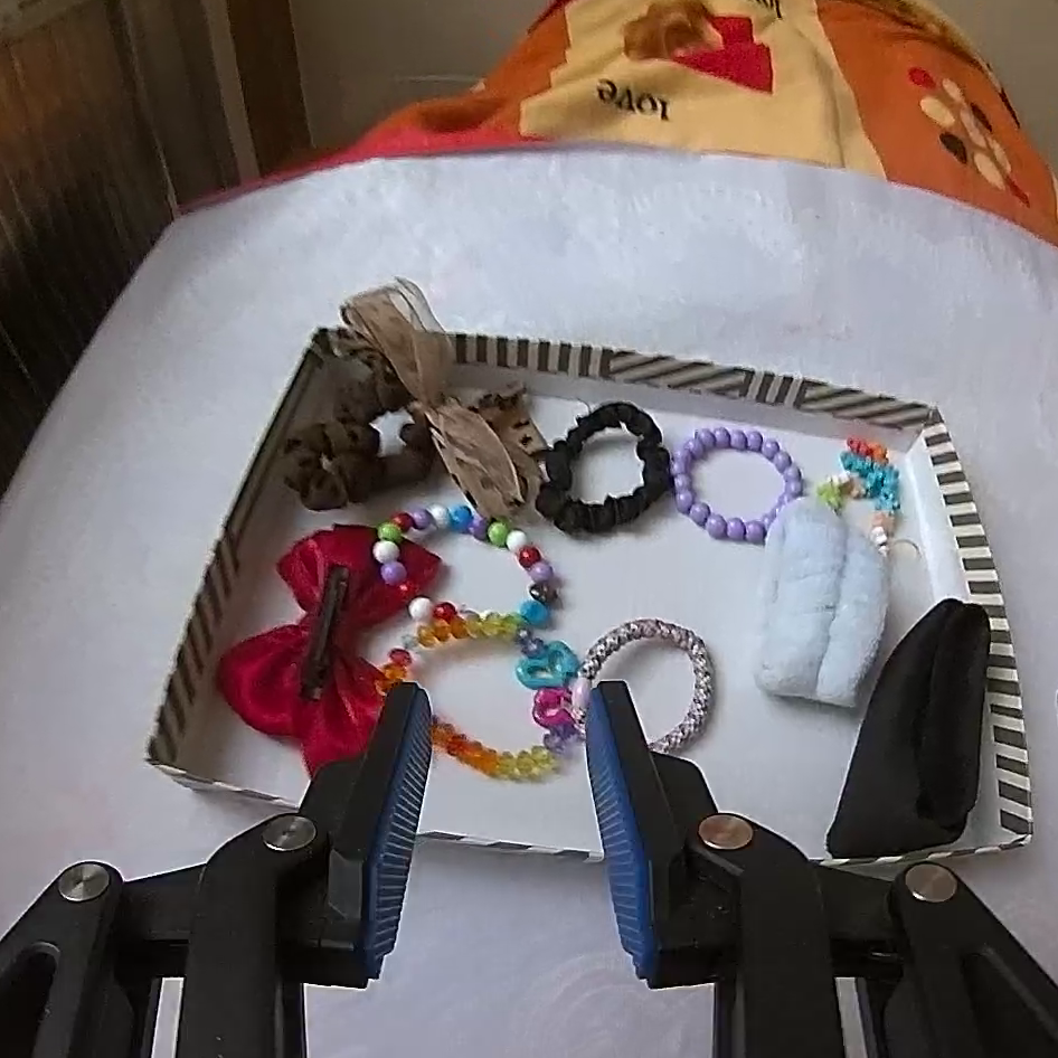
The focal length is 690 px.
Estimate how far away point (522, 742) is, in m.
0.249
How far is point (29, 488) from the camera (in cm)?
30.8
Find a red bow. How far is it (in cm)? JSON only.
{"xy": [258, 676], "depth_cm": 24.5}
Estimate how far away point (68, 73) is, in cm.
36.4
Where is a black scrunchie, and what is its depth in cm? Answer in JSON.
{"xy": [556, 504], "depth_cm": 29.5}
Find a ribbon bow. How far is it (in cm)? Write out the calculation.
Pixel: (388, 318)
Edge pixels: (370, 290), (521, 507)
Apparent span = √((521 − 370)² + (507 − 290)²) = 264 px
Real span ≈ 11.4 cm
Distance = focal length × real span / apparent span = 690 × 11.4 / 264 = 29.8 cm
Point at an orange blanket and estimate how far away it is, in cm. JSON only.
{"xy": [711, 39], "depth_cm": 45.2}
